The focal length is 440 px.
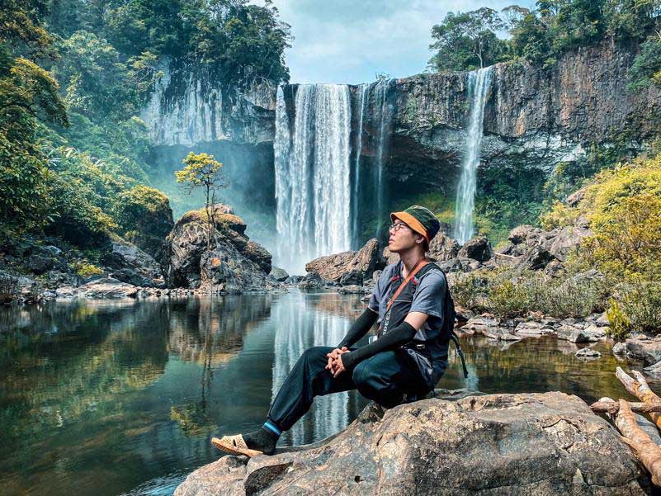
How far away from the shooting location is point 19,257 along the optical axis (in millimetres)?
19398

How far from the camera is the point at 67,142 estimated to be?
3369 cm

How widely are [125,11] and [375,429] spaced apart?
167ft

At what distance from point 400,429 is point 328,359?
71cm

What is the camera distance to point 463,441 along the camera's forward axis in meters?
2.11

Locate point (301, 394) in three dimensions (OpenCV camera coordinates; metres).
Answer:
(-0.17, 0.88, 2.65)

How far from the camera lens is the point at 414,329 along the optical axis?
252cm

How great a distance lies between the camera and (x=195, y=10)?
43277 millimetres

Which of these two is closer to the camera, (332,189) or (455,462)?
(455,462)

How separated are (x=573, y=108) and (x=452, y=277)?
26.2m

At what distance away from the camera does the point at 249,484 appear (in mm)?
2225

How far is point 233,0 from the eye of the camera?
147ft

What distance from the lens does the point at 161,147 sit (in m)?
45.3

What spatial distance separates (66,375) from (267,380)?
2641 mm

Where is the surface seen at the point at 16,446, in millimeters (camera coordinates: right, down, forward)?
(-2515, 1588, 3553)

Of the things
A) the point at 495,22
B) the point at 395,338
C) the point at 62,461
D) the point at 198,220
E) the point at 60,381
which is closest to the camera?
the point at 395,338

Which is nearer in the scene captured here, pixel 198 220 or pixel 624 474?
pixel 624 474

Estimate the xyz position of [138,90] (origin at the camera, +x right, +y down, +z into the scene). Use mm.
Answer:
(-18596, -15237, 42885)

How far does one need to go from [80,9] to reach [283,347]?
2017 inches

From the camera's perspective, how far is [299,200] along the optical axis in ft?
135

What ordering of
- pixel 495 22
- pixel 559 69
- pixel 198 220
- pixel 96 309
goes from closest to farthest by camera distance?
pixel 96 309 → pixel 198 220 → pixel 559 69 → pixel 495 22

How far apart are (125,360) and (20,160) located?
57.8 feet

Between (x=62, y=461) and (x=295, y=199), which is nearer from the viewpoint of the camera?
(x=62, y=461)
